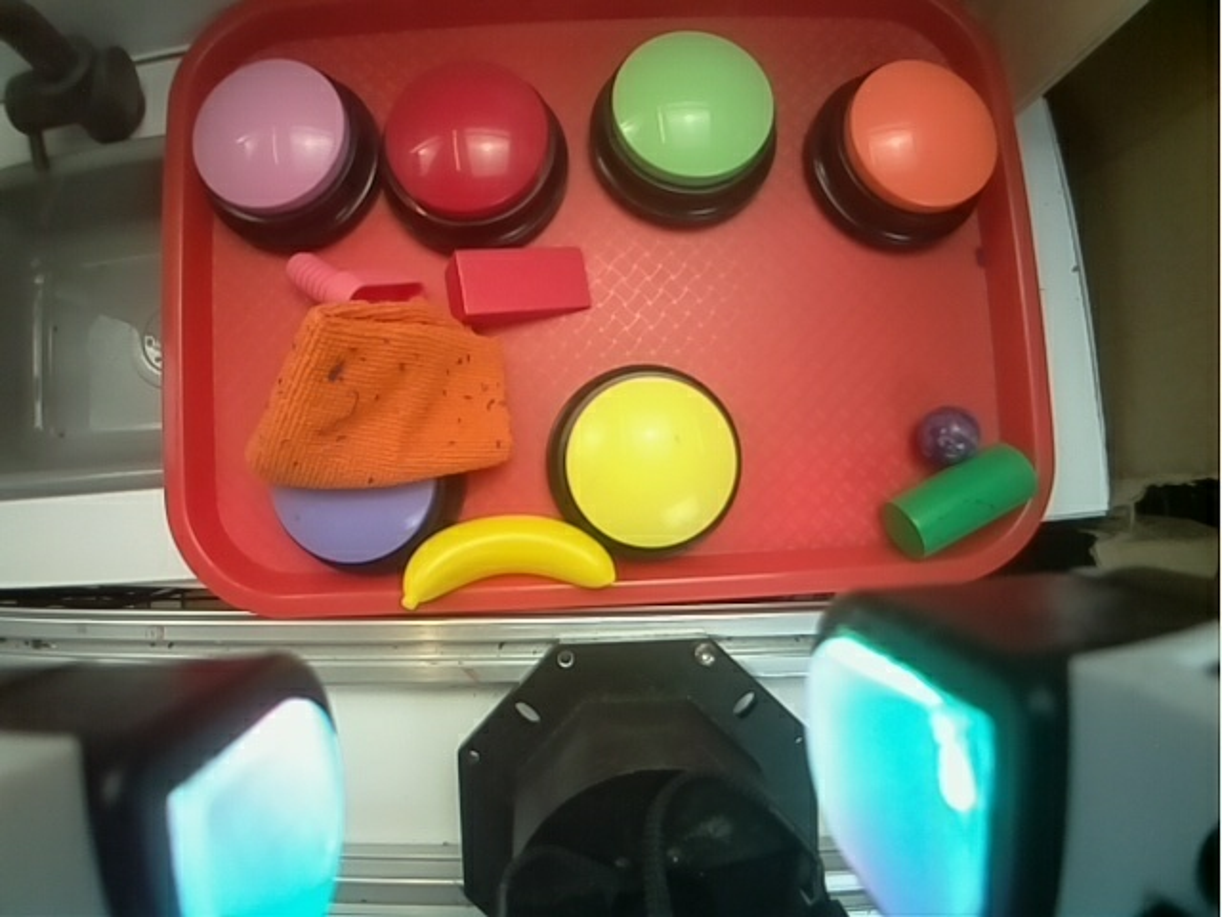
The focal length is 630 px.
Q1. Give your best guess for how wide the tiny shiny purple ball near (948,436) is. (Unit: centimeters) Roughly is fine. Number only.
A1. 3

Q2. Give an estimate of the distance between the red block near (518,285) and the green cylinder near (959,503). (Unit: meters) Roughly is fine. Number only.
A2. 0.22

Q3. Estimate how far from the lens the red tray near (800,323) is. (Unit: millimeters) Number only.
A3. 306

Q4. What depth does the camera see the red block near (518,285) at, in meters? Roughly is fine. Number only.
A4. 0.29

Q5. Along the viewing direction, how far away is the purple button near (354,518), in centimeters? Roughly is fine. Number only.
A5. 28

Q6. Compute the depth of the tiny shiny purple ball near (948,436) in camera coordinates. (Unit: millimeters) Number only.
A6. 277

